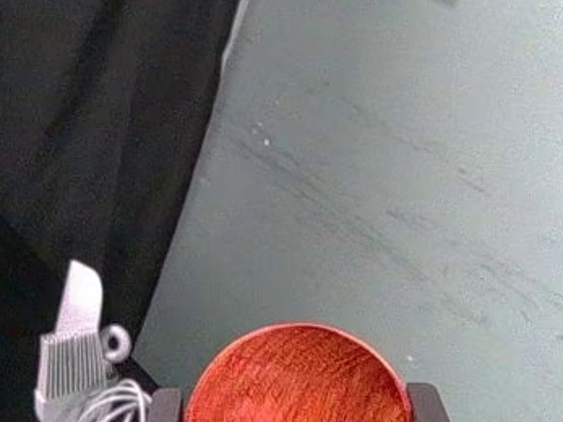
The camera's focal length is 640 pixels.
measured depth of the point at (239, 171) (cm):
95.1
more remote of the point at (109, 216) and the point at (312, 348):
point at (109, 216)
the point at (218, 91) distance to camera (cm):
95.5
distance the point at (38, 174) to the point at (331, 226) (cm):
43.4
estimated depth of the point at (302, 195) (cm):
89.1
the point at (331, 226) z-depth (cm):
86.8
